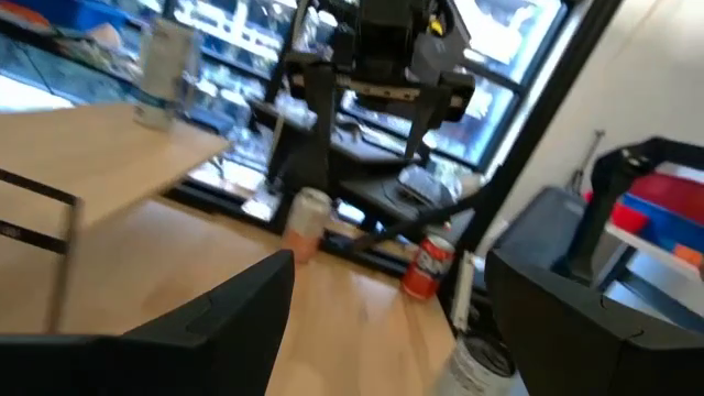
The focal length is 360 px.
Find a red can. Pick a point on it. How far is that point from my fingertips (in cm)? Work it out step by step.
Where the fingertips would meet: at (388, 264), depth: about 11.0 cm
Red can: at (429, 267), depth: about 65.3 cm
Ahead = object depth - fingertip depth = 65.3 - 11.0 = 54.3 cm
Right of the fingertips: about 12.6 cm
Down from the fingertips: about 10.2 cm
Distance = sqrt(ahead^2 + right^2 + down^2) = sqrt(54.3^2 + 12.6^2 + 10.2^2) = 56.7 cm
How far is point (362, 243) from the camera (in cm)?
71.6
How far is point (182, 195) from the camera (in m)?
0.668
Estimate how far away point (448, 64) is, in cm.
119.0
